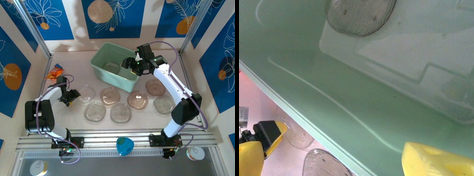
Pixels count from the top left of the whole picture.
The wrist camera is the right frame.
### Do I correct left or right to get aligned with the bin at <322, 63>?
left

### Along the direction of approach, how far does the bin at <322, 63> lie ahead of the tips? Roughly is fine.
0.25 metres

